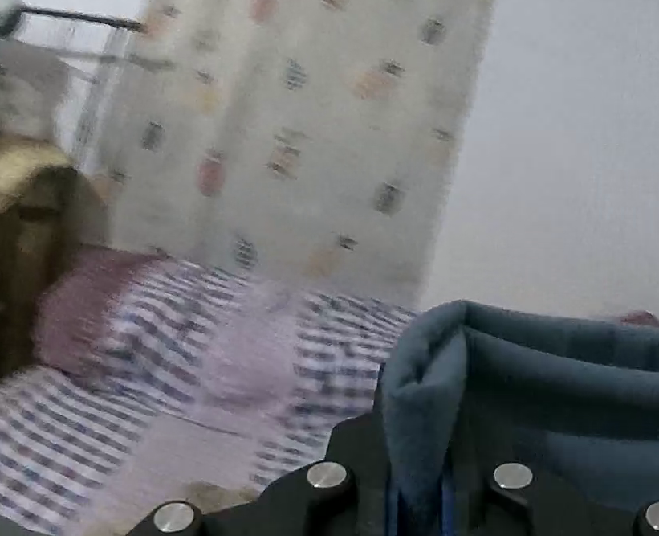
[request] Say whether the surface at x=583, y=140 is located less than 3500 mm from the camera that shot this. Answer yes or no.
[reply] Yes.
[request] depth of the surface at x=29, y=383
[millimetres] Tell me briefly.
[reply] Close to 896 mm.
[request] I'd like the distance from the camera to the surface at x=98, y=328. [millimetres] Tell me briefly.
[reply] The depth is 1065 mm.
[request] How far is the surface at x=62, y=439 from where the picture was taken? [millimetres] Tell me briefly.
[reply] The surface at x=62, y=439 sits about 784 mm away.
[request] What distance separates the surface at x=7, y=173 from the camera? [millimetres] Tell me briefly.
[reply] 1206 mm or so.
